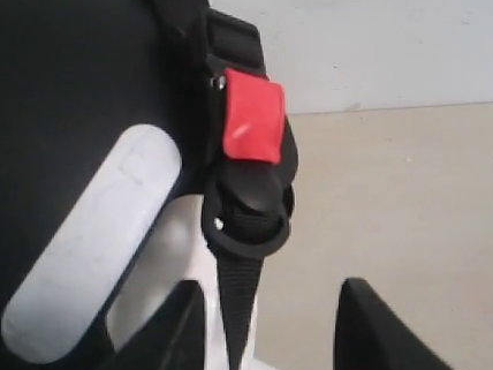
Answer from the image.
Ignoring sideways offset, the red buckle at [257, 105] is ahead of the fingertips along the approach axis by 5.5 cm.
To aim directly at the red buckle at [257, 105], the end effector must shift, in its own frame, up.
